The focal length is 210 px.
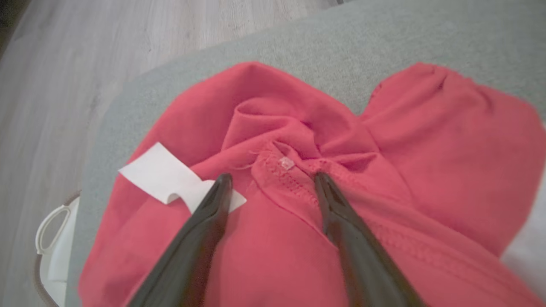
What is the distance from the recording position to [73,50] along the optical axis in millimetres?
944

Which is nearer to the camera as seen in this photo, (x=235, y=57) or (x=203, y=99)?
(x=203, y=99)

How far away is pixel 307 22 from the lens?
7.90 inches

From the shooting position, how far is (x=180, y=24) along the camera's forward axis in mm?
825

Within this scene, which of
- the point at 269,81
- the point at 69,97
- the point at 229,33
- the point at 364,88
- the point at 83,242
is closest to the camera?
the point at 269,81

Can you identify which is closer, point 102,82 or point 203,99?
point 203,99

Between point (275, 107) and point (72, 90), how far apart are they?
3.767 ft

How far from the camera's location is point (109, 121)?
0.225 m

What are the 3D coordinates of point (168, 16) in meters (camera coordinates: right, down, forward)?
(-0.445, -0.622, 0.862)

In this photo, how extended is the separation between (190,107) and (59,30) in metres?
1.588

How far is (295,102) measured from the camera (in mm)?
120

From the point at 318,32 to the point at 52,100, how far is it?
1.209m

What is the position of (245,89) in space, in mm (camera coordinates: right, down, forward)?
(-16, -43, 123)

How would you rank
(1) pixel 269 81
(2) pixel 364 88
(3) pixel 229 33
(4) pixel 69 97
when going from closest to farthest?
(1) pixel 269 81 → (2) pixel 364 88 → (3) pixel 229 33 → (4) pixel 69 97

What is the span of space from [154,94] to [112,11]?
1217 millimetres

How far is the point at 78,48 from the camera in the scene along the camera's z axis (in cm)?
93.8

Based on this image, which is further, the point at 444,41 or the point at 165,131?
the point at 444,41

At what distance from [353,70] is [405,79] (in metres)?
0.051

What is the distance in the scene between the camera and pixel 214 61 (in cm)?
21.1

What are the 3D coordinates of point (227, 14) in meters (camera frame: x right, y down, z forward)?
(-0.176, -0.568, 0.785)

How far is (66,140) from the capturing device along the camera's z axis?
757 mm

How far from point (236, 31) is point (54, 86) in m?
0.869

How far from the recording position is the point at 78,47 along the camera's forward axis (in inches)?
36.94
